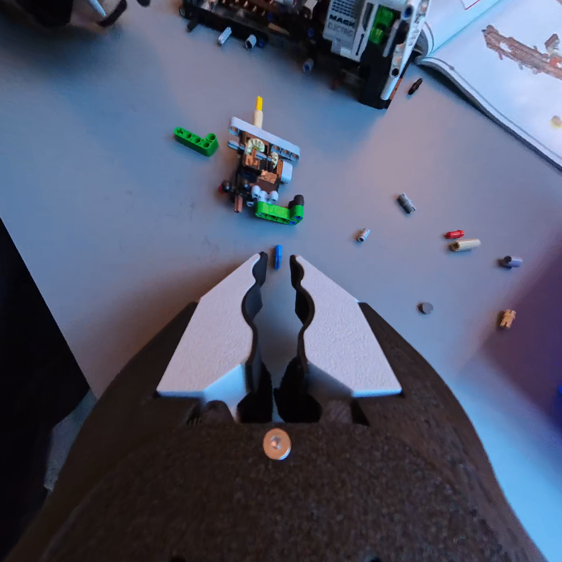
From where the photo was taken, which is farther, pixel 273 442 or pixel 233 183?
pixel 233 183

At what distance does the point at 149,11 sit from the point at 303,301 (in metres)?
0.315

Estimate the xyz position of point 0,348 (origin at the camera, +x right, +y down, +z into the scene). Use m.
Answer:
(-0.195, 0.047, 0.164)

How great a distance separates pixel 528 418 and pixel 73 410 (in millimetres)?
351

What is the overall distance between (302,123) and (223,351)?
0.199 meters

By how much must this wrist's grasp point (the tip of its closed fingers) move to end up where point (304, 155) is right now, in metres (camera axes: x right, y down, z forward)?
(0.020, -0.085, 0.035)

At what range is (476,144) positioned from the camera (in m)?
0.198

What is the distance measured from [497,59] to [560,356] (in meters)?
0.261

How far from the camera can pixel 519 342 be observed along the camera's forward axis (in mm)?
156

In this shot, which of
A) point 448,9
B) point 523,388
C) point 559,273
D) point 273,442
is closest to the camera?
point 273,442

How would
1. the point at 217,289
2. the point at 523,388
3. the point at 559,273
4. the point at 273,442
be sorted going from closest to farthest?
the point at 273,442 → the point at 217,289 → the point at 523,388 → the point at 559,273

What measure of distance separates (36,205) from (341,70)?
0.855 feet

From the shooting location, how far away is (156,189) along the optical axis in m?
0.173

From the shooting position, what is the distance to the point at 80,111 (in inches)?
7.40

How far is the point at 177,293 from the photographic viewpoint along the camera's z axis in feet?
0.507

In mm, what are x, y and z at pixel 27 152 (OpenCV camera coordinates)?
(-189, -95, 176)

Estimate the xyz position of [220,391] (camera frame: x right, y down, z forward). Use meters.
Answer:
(-0.017, 0.031, 0.065)

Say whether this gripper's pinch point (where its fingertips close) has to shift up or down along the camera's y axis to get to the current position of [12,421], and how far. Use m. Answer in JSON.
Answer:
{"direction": "down", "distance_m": 0.121}

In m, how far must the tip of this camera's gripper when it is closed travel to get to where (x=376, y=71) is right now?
0.165

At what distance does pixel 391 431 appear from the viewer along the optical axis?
0.055m

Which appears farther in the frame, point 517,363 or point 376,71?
point 376,71

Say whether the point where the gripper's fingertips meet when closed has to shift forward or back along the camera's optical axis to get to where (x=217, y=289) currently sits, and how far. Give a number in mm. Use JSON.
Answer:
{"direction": "back", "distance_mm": 50}

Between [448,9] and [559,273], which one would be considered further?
[448,9]

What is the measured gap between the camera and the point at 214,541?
0.038 metres

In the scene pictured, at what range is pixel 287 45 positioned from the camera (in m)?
0.216

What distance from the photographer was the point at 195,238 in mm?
165

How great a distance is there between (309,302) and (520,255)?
0.183 m
